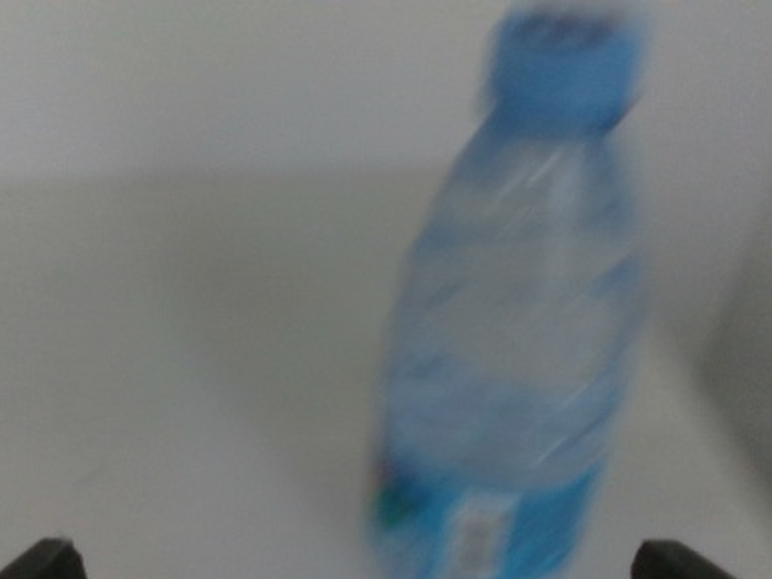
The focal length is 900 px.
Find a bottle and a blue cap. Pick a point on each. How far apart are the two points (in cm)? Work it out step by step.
Bottle: at (451, 528), depth ≈ 25.2 cm
Blue cap: at (565, 58), depth ≈ 18.5 cm
Offset in the image plane ≈ 10.9 cm
Depth offset = 25.2 − 18.5 = 6.7 cm
Total distance = √(offset in the image plane² + depth offset²) = √(10.9² + 6.7²) = 12.8 cm
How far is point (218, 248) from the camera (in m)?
0.45
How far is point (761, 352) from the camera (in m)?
0.58
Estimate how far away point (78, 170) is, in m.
0.50
